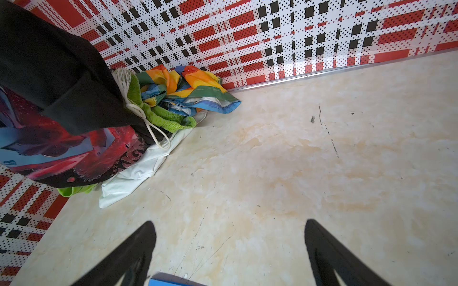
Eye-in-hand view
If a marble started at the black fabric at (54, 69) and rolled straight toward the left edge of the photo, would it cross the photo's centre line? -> no
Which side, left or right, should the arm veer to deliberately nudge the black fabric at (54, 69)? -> left
